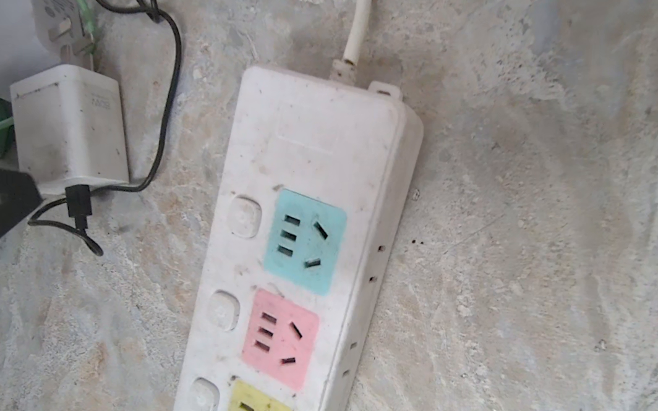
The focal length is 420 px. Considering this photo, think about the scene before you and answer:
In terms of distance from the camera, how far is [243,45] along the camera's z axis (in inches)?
9.48

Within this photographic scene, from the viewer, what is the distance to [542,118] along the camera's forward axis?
165 millimetres

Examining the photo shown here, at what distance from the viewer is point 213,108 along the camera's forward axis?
24.9 cm

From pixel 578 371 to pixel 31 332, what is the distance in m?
0.355

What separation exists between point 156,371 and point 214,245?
0.111 metres

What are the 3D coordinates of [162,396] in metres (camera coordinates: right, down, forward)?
(-0.100, 0.110, 0.261)

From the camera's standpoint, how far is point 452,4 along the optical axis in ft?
0.614

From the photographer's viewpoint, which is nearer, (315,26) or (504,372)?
(504,372)

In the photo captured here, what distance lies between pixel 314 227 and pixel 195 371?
9.4 centimetres

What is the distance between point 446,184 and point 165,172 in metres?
0.168

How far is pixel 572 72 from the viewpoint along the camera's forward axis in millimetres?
161

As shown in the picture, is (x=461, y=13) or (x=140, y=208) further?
(x=140, y=208)

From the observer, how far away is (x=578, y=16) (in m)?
0.162

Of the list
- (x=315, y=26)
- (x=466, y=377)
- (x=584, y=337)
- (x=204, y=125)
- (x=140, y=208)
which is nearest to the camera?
(x=584, y=337)

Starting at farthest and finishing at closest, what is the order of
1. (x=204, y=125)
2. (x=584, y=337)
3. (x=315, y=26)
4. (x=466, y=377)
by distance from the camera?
1. (x=204, y=125)
2. (x=315, y=26)
3. (x=466, y=377)
4. (x=584, y=337)

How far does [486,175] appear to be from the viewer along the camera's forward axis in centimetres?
17.5

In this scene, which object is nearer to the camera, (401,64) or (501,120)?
(501,120)

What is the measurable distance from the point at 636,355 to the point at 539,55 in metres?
0.119

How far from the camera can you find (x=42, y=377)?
316 millimetres

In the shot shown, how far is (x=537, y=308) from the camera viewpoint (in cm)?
16.1

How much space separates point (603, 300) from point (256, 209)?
0.491 feet

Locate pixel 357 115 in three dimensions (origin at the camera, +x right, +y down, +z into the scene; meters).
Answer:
(0.013, -0.032, 0.171)

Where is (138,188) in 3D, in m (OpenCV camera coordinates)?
(-0.111, -0.007, 0.271)
